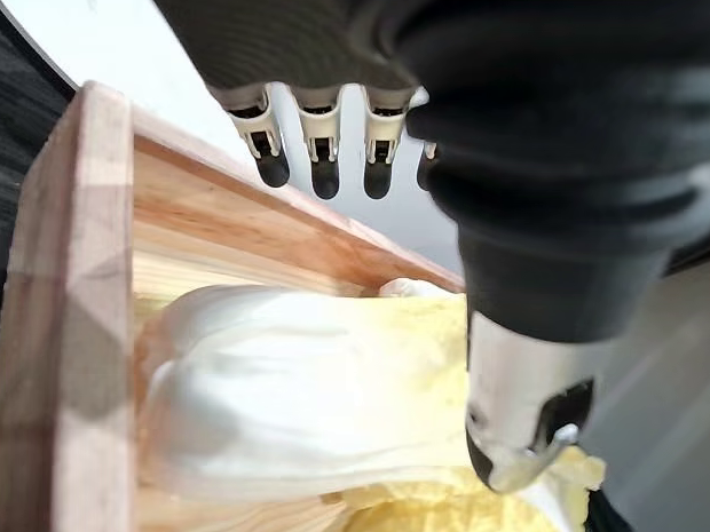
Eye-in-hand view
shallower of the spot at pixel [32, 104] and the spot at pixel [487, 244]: the spot at pixel [487, 244]
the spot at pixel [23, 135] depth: 15.1cm
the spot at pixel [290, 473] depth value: 13.0cm
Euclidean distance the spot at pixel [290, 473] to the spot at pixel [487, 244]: 11.7cm
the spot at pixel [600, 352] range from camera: 6.9cm
